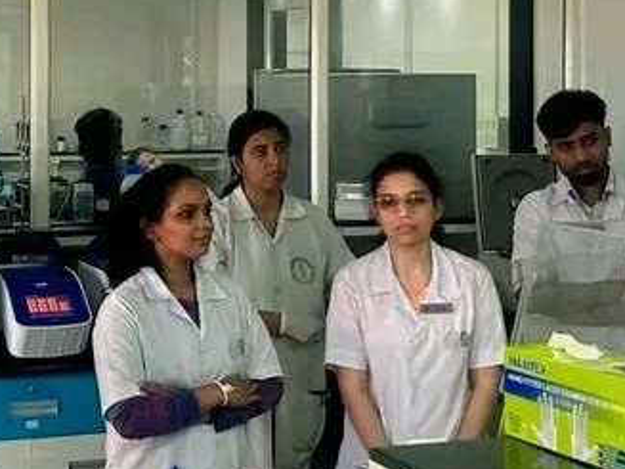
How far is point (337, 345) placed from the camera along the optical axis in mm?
3542

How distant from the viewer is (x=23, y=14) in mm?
5047

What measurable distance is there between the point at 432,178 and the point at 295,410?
844mm

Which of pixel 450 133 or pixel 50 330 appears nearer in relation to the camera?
pixel 50 330

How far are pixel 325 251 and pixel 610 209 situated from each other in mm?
981

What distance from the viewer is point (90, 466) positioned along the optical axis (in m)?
4.13

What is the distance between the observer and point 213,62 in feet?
19.5

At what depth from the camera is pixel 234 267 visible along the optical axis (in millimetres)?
4065

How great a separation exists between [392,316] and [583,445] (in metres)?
1.60

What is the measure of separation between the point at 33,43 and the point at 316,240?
1274mm

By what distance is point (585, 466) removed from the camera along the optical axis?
1917mm

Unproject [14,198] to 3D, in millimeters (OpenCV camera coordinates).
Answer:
(-1013, -125, 4956)

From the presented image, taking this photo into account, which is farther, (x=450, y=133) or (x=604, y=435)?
(x=450, y=133)

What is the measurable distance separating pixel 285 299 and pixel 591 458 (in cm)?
226

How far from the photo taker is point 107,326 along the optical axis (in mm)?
3044

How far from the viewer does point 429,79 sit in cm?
555

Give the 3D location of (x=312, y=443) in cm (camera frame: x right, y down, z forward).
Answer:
(0, 57, 408)

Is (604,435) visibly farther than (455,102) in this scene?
No

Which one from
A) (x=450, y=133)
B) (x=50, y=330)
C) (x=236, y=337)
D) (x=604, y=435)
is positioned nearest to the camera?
(x=604, y=435)

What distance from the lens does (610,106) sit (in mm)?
5696

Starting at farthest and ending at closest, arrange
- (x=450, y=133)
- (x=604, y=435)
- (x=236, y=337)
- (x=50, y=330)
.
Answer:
(x=450, y=133) → (x=50, y=330) → (x=236, y=337) → (x=604, y=435)

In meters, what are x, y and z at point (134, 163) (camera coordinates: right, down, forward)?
(-0.67, -0.27, 5.51)

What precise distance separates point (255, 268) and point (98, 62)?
176cm
